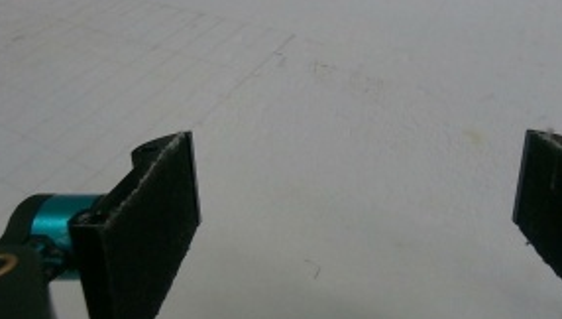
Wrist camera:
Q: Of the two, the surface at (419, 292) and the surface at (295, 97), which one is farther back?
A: The surface at (295, 97) is further.
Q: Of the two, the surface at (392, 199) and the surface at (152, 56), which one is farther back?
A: The surface at (152, 56) is further.
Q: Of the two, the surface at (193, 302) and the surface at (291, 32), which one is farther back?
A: The surface at (291, 32) is further.
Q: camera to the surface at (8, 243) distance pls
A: Looks like 2.9 in.
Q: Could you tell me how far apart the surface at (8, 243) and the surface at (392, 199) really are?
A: It's about 5.2 in.
